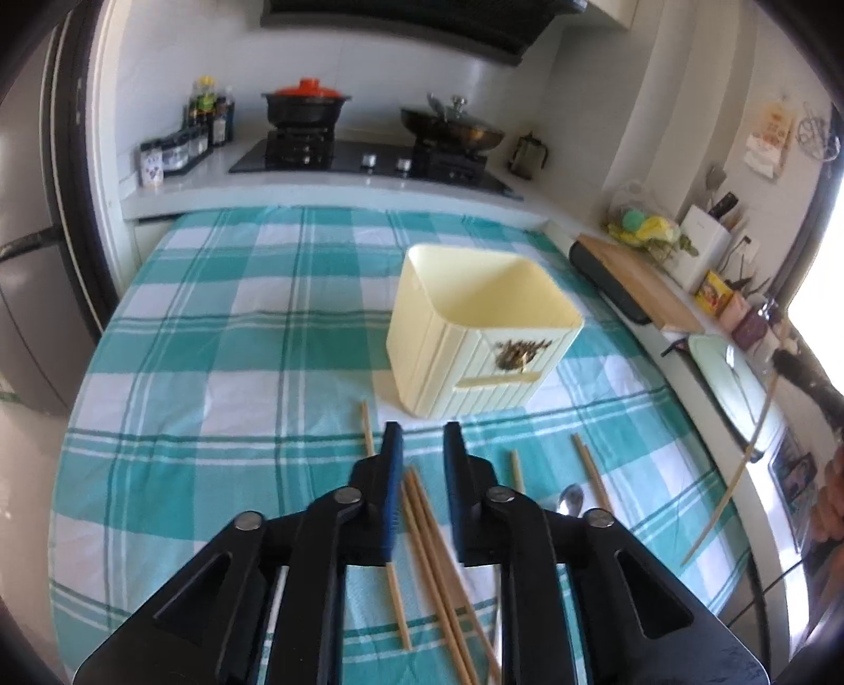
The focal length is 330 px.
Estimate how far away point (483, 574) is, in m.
0.218
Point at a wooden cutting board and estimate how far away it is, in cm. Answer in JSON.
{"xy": [637, 276], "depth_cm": 57.7}
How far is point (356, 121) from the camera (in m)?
0.931
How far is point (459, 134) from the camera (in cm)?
70.6
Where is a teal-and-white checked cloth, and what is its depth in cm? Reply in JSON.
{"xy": [238, 358], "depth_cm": 31.4}
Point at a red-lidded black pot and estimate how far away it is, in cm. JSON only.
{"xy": [312, 105], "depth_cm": 60.5}
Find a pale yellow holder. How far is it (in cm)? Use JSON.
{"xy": [502, 353], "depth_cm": 26.6}
